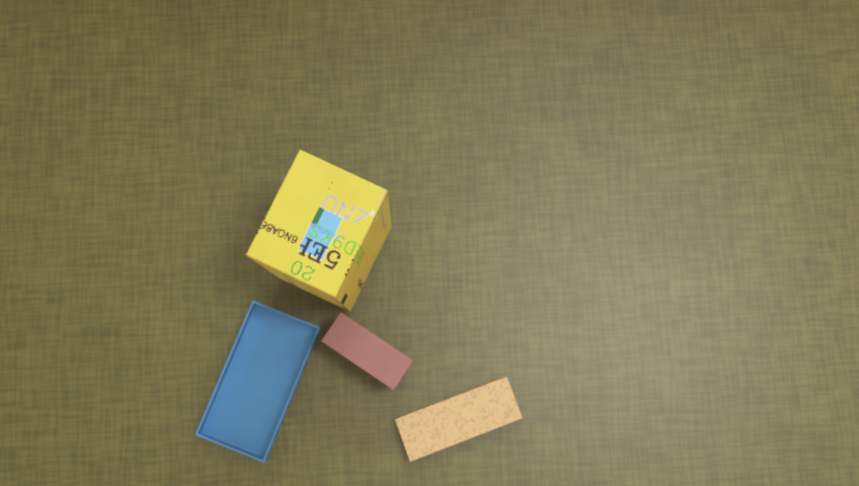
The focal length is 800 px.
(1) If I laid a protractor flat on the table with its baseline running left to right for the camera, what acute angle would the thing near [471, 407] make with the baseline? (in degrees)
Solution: 21
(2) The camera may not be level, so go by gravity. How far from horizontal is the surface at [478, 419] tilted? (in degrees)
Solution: 0
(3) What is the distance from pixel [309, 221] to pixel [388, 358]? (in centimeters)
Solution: 13.2
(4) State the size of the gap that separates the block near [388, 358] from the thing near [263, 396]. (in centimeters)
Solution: 0.9
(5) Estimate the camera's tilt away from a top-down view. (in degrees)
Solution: 9
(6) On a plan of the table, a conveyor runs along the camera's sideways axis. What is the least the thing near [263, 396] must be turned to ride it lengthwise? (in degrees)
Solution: 69
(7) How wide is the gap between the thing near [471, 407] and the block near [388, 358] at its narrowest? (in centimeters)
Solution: 2.2
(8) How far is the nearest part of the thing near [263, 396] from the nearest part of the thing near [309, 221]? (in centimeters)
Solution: 2.1
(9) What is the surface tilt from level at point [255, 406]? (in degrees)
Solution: 0
